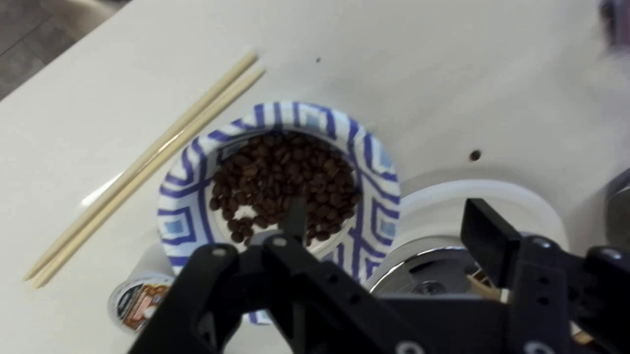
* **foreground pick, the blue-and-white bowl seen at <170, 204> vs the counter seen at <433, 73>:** the blue-and-white bowl
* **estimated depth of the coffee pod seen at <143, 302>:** 9 in
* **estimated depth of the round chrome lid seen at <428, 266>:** 12 in
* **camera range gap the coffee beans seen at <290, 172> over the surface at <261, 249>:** 4 in
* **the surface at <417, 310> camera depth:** 4 in
